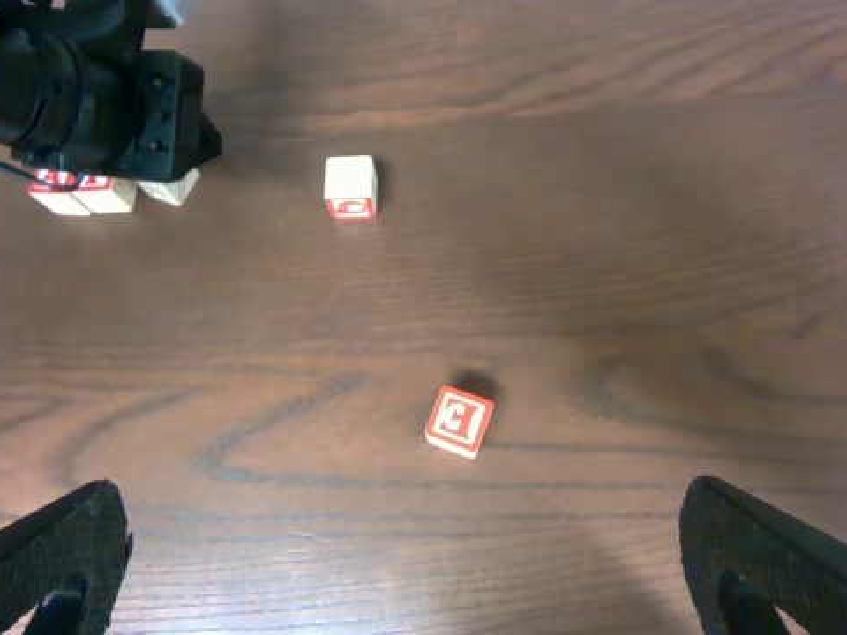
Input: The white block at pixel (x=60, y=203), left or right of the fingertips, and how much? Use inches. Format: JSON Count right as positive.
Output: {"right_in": -9.4}
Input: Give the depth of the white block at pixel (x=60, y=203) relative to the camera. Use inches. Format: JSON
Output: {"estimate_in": 15.8}
